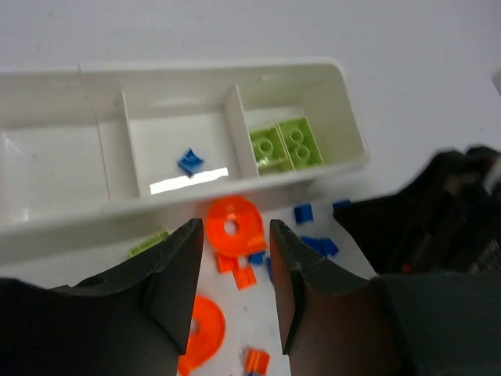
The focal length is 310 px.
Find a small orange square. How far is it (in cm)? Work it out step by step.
Location: (244, 276)
Opposite edges: (236, 280), (254, 274)
Apparent span = sqrt((254 - 236)^2 + (280 - 274)^2) = 19 px
True span: about 1.6 cm
Distance from the camera = focal length * true span / apparent span = 310 * 1.6 / 19 = 26.1 cm
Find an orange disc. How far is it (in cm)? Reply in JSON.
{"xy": [236, 209], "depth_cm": 25.1}
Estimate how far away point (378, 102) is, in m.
0.34
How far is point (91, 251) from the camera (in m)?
0.23
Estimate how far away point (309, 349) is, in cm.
6.7
